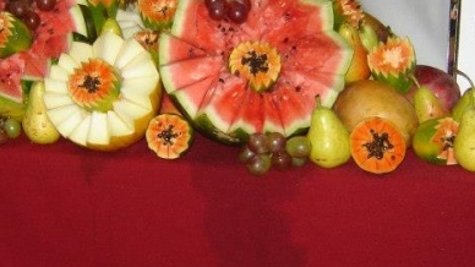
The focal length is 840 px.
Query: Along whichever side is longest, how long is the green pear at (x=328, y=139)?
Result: 8.8 centimetres
